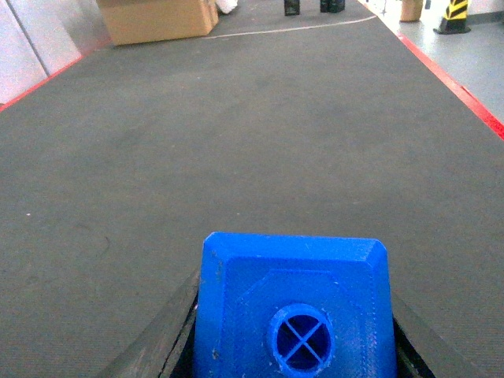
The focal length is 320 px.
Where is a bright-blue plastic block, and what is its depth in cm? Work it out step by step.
Position in the image: (293, 306)
Edge pixels: (198, 305), (390, 305)
Span in the image = 390 - 198 = 192 px
Real span: about 4.3 cm
Distance = focal length * real span / span in the image = 320 * 4.3 / 192 = 7.2 cm
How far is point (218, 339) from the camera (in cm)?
6.6
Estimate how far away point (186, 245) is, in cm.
43.7
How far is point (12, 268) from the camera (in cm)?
44.4
